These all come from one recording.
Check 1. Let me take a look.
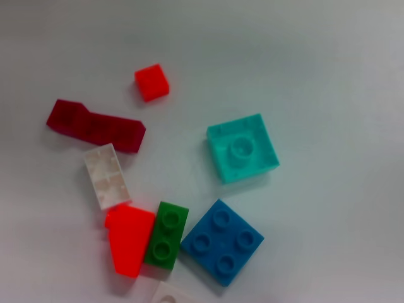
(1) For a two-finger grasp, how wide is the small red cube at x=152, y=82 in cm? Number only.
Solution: 1.8
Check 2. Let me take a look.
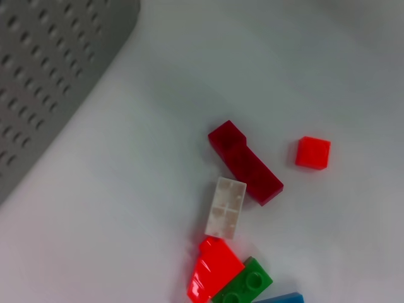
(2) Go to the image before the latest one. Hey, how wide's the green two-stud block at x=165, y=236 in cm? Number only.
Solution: 1.4
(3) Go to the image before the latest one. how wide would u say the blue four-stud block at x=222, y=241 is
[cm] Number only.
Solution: 3.1
